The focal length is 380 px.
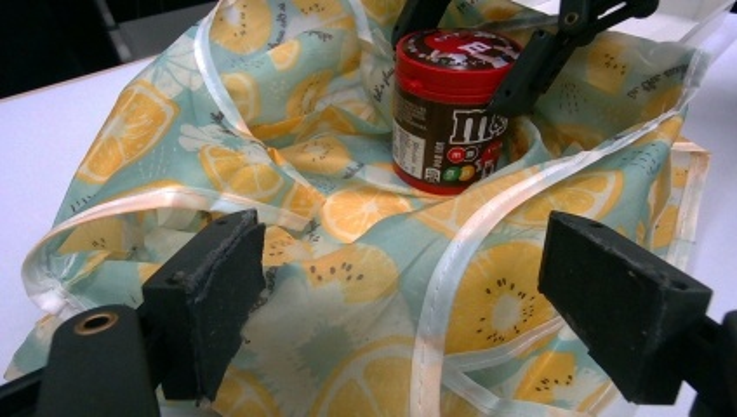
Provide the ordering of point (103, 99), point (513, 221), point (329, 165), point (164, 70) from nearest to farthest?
point (513, 221) → point (164, 70) → point (329, 165) → point (103, 99)

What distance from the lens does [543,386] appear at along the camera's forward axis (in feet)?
0.435

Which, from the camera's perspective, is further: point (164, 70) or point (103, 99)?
point (103, 99)

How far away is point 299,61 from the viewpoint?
0.672ft

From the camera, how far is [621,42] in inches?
6.80

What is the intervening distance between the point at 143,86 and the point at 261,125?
0.206 ft

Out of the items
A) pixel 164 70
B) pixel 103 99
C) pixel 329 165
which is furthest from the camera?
pixel 103 99

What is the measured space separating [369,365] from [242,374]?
35mm

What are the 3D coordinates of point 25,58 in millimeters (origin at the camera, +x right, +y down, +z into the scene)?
(-1109, -488, 1213)

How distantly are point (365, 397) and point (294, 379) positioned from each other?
0.020 meters

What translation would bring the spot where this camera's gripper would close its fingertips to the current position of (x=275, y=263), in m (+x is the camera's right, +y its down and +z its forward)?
(-0.042, 0.011, 0.017)

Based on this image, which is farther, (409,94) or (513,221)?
(409,94)

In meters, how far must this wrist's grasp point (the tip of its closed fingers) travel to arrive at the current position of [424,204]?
0.098

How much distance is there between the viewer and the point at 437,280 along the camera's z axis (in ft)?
0.325

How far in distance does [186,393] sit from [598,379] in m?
0.129

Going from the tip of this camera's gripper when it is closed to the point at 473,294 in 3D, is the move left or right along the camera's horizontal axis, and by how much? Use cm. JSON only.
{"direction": "right", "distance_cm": 2.1}

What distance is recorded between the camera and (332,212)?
203 mm

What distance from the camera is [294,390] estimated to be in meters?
0.101

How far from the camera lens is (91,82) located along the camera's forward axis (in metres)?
0.342

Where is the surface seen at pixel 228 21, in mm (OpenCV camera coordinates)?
(-79, -106, 212)

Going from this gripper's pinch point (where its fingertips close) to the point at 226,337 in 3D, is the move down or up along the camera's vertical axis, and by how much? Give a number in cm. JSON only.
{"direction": "down", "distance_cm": 1.9}

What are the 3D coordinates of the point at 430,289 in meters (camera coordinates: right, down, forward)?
(0.016, 0.021, 0.098)

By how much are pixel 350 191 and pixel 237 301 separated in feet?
0.448

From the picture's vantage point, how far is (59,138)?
10.91 inches

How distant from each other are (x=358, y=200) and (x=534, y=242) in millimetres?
108

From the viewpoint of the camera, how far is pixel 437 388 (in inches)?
3.64

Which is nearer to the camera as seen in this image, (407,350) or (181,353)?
(181,353)
